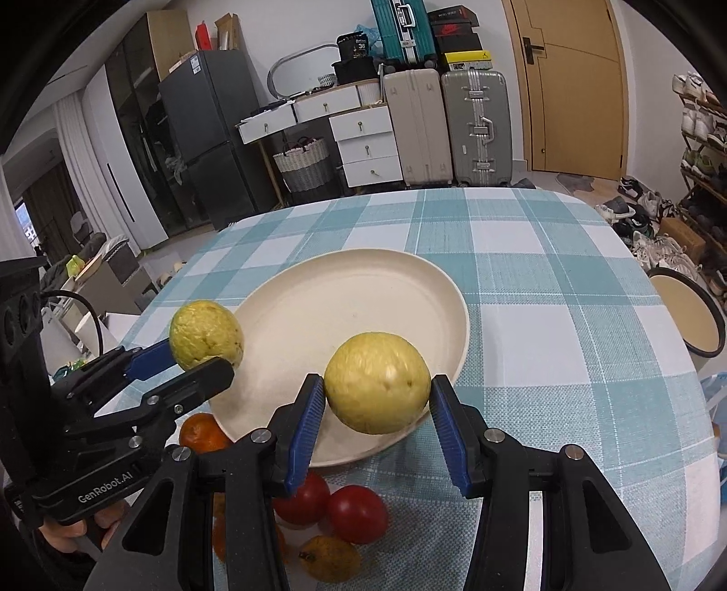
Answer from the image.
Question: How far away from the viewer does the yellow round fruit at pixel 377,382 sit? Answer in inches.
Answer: 4.0

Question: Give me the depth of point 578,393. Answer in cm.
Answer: 13.9

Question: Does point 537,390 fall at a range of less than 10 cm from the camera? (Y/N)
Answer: N.

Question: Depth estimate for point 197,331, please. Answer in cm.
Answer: 12.9

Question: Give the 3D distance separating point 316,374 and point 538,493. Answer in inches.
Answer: 5.2

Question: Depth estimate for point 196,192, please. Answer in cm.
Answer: 175.3

